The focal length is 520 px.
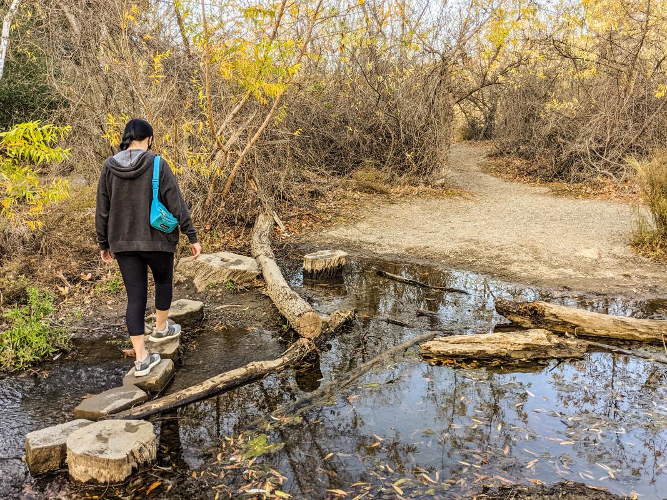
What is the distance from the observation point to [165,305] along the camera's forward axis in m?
4.46

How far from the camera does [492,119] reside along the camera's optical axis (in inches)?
827

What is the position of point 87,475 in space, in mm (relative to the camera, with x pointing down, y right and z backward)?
(1308, -1429, -3050)

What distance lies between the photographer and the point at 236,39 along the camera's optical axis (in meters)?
6.65

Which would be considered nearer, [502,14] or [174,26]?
[174,26]

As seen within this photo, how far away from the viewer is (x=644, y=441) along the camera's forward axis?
11.2 feet

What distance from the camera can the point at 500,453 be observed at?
10.8ft

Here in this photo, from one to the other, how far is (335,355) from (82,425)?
2176 mm

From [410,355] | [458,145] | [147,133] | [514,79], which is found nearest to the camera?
[147,133]

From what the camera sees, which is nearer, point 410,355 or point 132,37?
point 410,355

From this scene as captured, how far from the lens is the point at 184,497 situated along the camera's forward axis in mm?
2959

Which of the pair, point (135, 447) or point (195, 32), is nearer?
point (135, 447)

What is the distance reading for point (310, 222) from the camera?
10019 mm

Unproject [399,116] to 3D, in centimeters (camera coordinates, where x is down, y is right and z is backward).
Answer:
(-323, 161, -1246)

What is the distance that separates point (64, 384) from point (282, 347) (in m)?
1.86

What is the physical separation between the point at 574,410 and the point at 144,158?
367cm

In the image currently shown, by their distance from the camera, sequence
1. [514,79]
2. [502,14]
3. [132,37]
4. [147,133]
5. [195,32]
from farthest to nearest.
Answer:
[514,79] → [502,14] → [132,37] → [195,32] → [147,133]

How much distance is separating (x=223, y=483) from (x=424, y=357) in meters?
2.22

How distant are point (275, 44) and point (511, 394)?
194 inches

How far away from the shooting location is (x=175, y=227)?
159 inches

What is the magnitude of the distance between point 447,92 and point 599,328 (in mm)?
8853

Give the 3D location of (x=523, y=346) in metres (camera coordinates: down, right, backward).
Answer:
(0.87, 1.72, -4.62)

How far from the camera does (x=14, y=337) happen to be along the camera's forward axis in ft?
15.6
